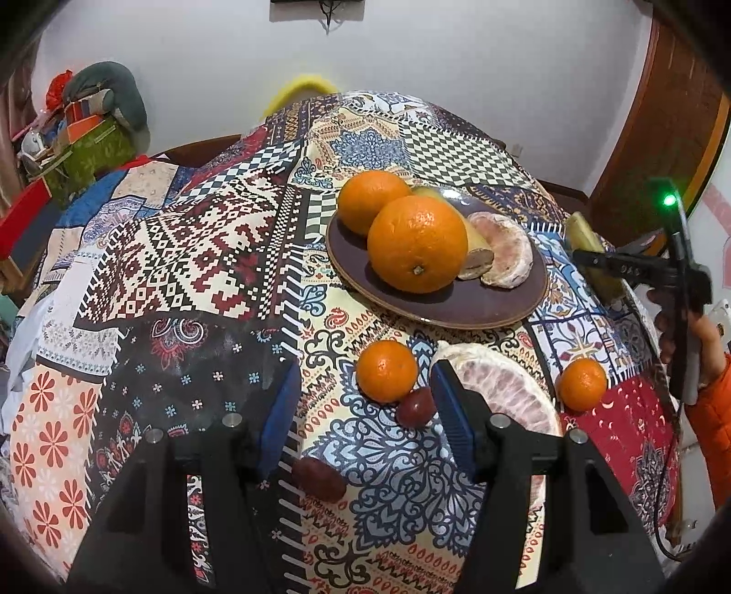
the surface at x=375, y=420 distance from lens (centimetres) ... 14.1
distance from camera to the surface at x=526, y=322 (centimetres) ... 19.0
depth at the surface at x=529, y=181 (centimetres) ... 44.5
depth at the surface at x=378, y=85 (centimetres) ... 108.2
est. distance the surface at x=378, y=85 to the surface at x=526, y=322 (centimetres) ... 136.6
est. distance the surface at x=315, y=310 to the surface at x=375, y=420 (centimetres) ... 7.8
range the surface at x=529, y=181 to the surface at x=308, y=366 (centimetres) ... 52.3
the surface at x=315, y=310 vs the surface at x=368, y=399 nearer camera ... surface at x=368, y=399
